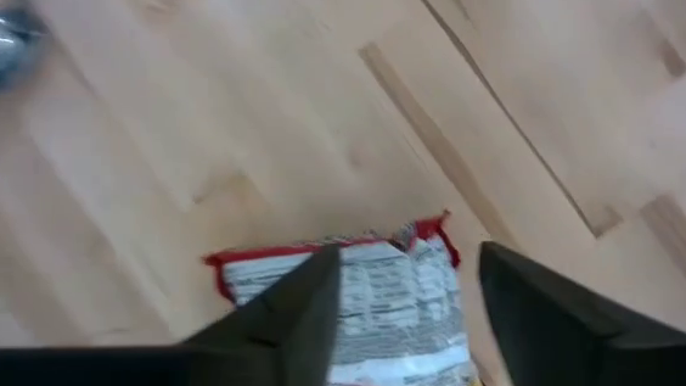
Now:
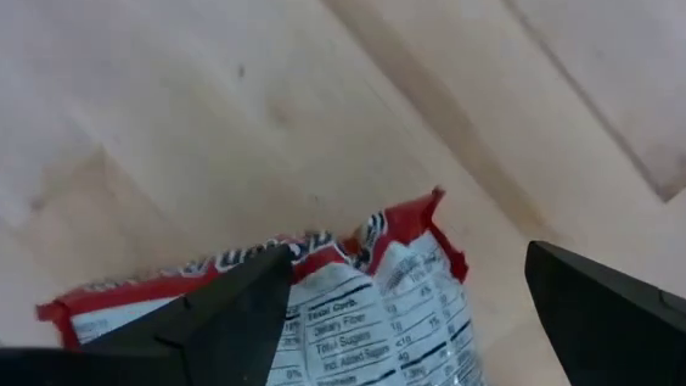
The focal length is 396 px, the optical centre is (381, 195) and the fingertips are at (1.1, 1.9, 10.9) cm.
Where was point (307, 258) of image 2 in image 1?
[366, 239]
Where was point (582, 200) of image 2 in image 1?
[540, 229]
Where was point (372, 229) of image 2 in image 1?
[406, 232]
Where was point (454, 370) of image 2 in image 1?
[445, 314]
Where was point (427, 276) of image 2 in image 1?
[437, 257]
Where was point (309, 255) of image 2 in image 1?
[367, 238]
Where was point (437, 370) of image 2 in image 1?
[436, 311]
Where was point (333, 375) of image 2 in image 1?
[378, 302]
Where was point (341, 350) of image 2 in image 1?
[384, 289]
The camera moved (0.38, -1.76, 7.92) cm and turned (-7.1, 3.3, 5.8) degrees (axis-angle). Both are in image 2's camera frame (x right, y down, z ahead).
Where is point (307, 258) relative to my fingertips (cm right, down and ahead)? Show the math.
In image 1: (366, 239)
Lens distortion: small
Without the rotation = (366, 239) rotated by (7.1, -3.3, -5.8) degrees = (345, 192)
Shift in y = 192 − 258 = -66 px
Pixels from centre = 192 − 195 = -3 px
Depth = (focal length × move down − pixels from centre × move ahead) ÷ shift = (396 × (-1.76) − (-3) × 7.92) ÷ (-66) = (-696.96 − (-23.76)) ÷ (-66) = -673.2 ÷ (-66) = 10.2 cm
Right of the camera = (x − centre x) × depth ÷ focal length = (307 − 381) × 10.2 ÷ 396 = -1.9 cm
Down from the camera = (y − centre y) × depth ÷ focal length = (258 − 195) × 10.2 ÷ 396 = 1.6 cm
Offset = (right, down, depth) − fingertips = (-1.9, 1.6, 10.2) − (1.1, 1.9, 10.9) = (-3.0, -0.3, -0.7) cm
If I closed now, would that point be between the fingertips? maybe
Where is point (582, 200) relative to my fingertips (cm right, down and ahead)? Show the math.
In image 1: (540, 229)
Lens distortion: small
Without the rotation = (540, 229) rotated by (7.1, -3.3, -5.8) degrees = (514, 165)
Shift in x = 514 − 582 = -68 px
Pixels from centre = 514 − 381 = 133 px
Depth = (focal length × move right − pixels from centre × move ahead) ÷ shift = (396 × 0.38 − 133 × 7.92) ÷ (-68) = (150.48 − 1053.36) ÷ (-68) = -902.88 ÷ (-68) = 13.3 cm
Right of the camera = (x − centre x) × depth ÷ focal length = (582 − 381) × 13.3 ÷ 396 = 6.8 cm
Down from the camera = (y − centre y) × depth ÷ focal length = (200 − 195) × 13.3 ÷ 396 = 0.2 cm
Offset = (right, down, depth) − fingertips = (6.8, 0.2, 13.3) − (1.1, 1.9, 10.9) = (5.7, -1.7, 2.4) cm
If I closed now, would that point be between the fingertips? no
